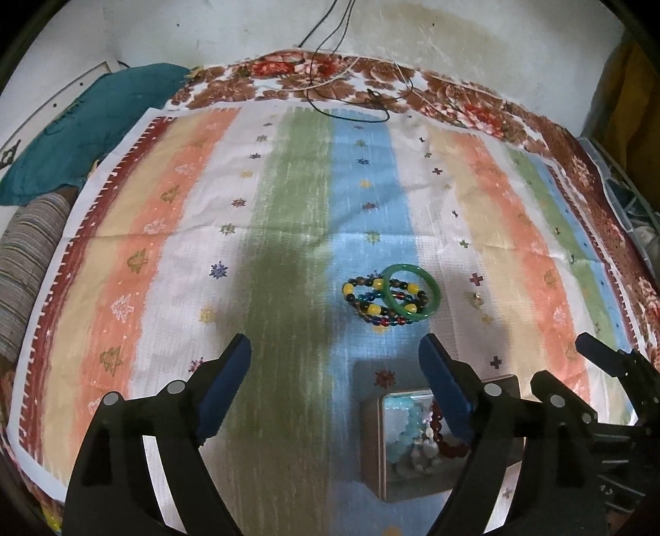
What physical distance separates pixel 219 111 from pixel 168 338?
535mm

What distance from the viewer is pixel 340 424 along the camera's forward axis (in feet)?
0.673

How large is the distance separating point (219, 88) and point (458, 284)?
2.512 ft

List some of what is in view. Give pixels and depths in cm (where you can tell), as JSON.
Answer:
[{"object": "striped cloth", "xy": [289, 198], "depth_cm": 34.7}, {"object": "teal pillow", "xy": [86, 127]}, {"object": "grey striped fabric", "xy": [28, 264]}, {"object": "floral sheet", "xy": [467, 102], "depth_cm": 60.3}]

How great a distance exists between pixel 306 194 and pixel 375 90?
19.51 inches

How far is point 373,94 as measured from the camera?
57.3cm

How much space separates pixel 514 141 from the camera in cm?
58.8

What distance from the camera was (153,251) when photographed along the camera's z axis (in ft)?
0.907

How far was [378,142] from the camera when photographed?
448 mm

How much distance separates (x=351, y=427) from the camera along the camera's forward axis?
0.673 ft

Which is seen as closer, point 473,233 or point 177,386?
point 177,386

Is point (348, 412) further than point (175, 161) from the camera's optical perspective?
No

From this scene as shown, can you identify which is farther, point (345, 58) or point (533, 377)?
point (345, 58)

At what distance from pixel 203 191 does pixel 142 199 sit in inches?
4.74

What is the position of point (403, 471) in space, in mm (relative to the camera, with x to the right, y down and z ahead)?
(66, 192, 182)

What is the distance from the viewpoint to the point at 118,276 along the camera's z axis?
0.821 feet

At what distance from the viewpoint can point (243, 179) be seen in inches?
14.19

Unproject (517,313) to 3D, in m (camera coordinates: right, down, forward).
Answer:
(0.257, 0.058, 0.284)
